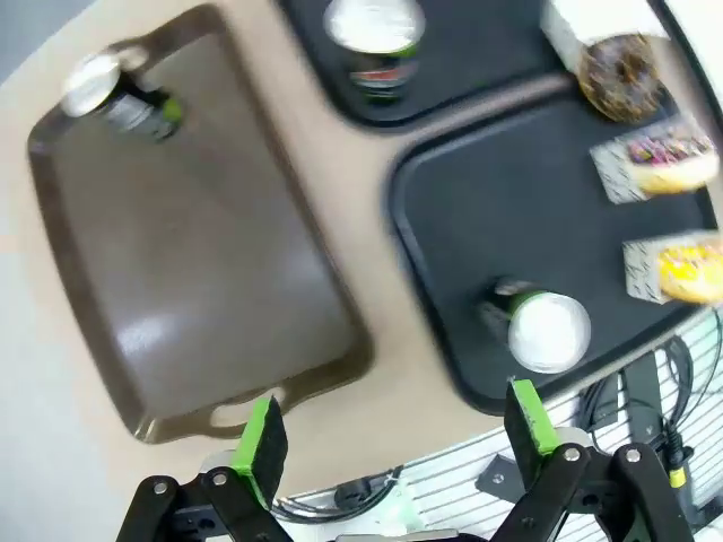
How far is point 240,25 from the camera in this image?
1.133 ft

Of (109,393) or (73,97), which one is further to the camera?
(109,393)

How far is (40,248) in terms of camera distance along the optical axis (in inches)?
14.99

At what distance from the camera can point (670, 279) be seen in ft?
0.945

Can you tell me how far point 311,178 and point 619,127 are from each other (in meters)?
0.311

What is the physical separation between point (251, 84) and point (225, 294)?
200 mm

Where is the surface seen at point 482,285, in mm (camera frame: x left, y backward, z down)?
(-110, -360, 7)

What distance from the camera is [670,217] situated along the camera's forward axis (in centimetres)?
33.9

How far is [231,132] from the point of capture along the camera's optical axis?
0.352 metres

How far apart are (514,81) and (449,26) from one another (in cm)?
8.2

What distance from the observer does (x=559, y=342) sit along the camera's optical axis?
23.5cm

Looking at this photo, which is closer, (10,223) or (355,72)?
(355,72)

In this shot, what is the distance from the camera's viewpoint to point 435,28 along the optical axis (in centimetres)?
33.5

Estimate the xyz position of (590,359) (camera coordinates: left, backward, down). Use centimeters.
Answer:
(-22.9, -36.1, 8.3)

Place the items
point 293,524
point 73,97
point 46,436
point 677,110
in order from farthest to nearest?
point 293,524 → point 46,436 → point 677,110 → point 73,97

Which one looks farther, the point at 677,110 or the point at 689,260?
the point at 677,110

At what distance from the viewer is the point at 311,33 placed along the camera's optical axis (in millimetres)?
341

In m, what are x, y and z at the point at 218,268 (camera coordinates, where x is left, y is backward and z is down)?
(0.133, -0.367, -0.008)

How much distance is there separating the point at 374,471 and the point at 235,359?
0.596 ft

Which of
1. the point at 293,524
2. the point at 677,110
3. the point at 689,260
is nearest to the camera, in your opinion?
the point at 689,260

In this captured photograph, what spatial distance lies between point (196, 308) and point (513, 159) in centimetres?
32.9

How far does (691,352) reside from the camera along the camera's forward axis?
0.506 meters

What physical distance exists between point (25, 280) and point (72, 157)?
170 millimetres
